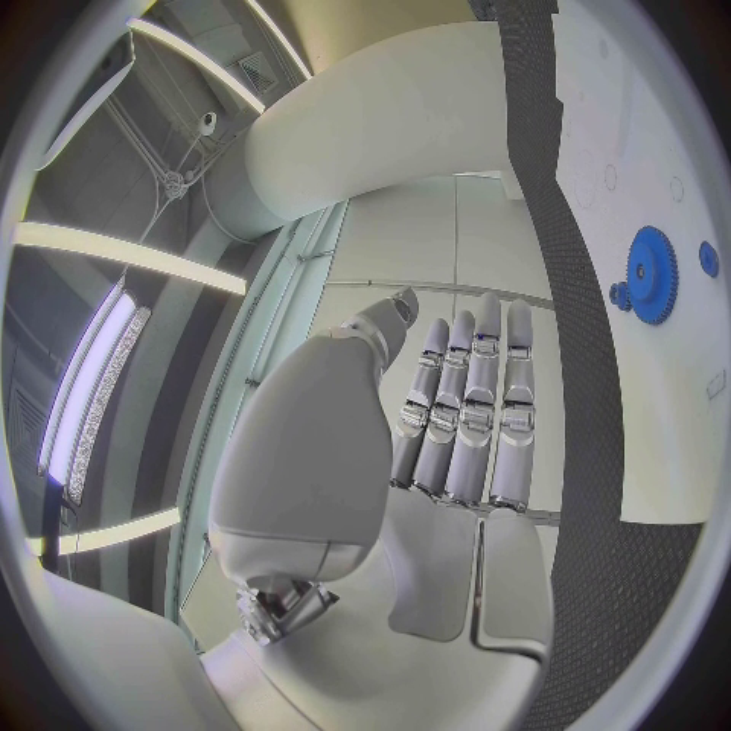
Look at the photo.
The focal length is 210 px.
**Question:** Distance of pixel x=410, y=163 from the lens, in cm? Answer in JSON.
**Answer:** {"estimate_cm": 104}

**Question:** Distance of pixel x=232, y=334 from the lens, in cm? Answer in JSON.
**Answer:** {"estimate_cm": 147}

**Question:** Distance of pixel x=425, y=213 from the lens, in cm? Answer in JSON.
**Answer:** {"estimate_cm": 130}

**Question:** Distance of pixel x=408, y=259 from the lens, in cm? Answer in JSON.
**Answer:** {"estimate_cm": 122}

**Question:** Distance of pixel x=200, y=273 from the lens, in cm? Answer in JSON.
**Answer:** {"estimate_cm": 98}

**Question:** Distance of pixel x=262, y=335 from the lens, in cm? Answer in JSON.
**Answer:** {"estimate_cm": 179}

